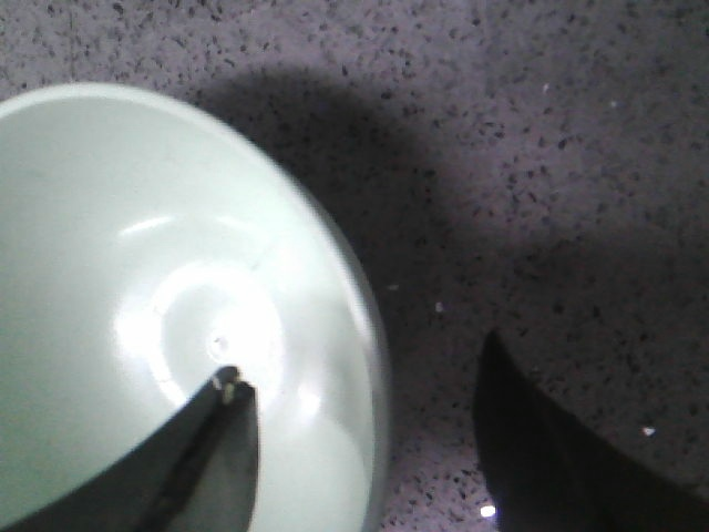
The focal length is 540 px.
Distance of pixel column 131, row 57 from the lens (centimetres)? approximately 17.6 cm
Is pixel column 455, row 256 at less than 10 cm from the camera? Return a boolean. false
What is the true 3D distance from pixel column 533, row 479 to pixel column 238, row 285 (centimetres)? approximately 10.7 cm
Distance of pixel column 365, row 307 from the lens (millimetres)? approximately 99 mm
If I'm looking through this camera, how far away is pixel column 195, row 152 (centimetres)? approximately 13.4 cm
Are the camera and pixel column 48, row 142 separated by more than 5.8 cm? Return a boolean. true
